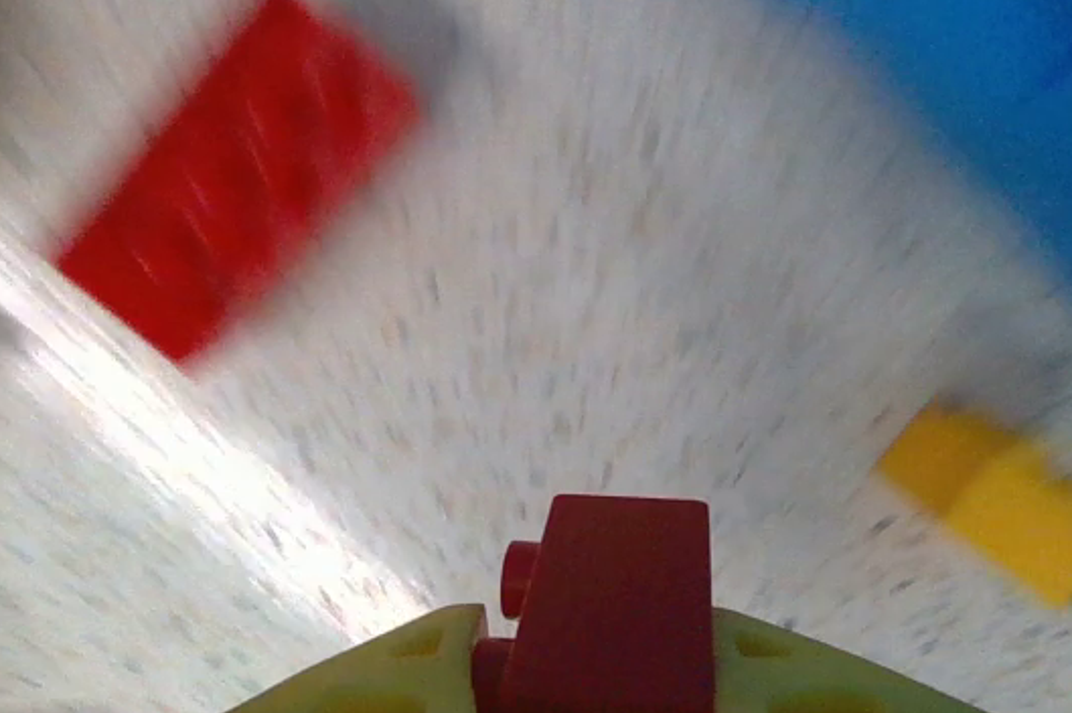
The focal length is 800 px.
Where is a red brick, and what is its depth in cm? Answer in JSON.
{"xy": [238, 167], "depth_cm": 13.3}
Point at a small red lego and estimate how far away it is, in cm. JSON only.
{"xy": [608, 624], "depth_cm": 7.7}
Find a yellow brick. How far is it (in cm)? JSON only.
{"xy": [1004, 493], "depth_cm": 14.4}
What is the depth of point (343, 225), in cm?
15.8
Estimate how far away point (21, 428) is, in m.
0.164
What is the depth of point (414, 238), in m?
0.159
